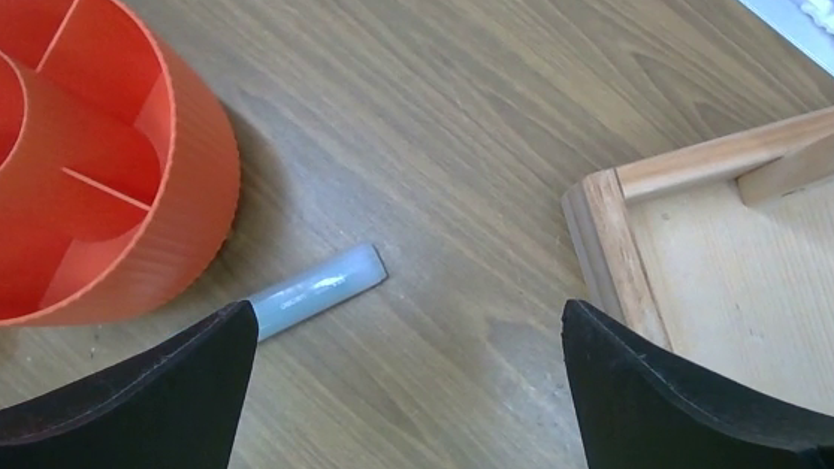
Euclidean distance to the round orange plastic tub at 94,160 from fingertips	0.171 m.
